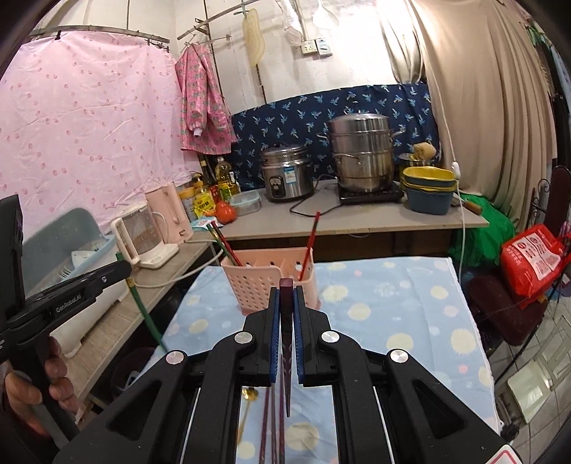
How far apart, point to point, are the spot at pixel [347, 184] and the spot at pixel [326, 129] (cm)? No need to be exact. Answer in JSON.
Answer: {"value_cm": 43}
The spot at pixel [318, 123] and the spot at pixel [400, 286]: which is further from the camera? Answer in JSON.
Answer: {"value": "spot at pixel [318, 123]"}
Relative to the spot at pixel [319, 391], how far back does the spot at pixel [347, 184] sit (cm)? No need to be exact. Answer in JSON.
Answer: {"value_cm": 62}
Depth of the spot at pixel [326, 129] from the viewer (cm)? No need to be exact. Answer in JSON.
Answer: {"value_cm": 112}
